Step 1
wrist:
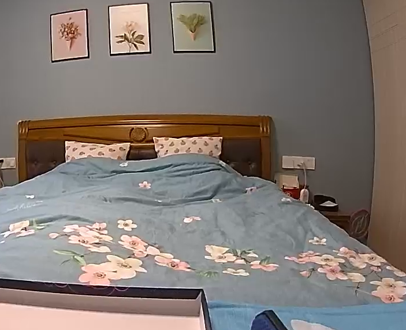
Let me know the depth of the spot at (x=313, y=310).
About 1.4 feet

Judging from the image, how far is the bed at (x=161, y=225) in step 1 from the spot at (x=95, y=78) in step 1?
About 5.4 feet

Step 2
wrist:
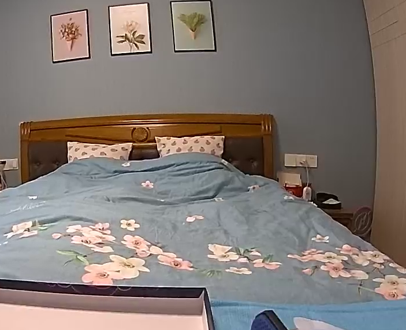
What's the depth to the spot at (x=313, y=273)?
About 2.5 feet

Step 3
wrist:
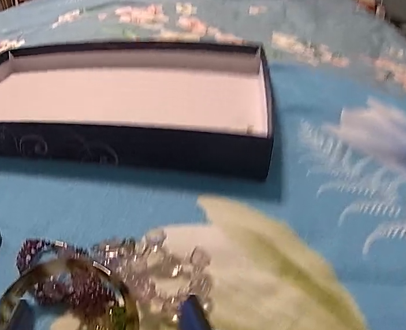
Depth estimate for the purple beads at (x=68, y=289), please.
About 0.4 feet

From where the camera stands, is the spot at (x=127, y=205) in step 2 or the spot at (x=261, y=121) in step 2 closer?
The spot at (x=127, y=205) in step 2

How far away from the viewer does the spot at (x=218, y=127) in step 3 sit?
About 0.9 feet

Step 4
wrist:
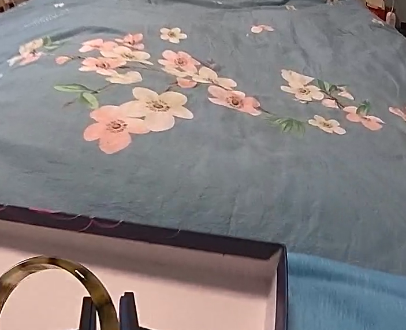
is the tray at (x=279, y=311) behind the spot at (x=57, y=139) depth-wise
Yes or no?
No

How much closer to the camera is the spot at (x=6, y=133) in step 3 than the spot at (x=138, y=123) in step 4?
0.7 feet

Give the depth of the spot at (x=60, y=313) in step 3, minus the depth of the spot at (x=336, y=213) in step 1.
-7.4 feet

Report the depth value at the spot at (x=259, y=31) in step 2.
About 8.0 feet

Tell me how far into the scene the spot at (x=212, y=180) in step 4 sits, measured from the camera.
About 1.2 feet

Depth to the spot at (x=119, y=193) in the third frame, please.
About 0.7 feet

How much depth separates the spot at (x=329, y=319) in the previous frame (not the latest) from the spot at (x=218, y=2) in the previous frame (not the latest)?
About 3.1 feet

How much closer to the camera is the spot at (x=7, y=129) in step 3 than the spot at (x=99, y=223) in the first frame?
2.5 feet

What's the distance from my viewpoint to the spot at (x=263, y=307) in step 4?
About 0.6 feet

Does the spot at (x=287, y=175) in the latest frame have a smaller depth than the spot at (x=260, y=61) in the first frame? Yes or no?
Yes

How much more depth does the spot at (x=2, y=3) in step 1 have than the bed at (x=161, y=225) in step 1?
About 4.0 feet

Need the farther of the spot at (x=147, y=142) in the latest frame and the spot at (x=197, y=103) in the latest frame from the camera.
The spot at (x=197, y=103) in the latest frame

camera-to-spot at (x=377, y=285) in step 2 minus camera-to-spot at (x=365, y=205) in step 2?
About -6.1 feet

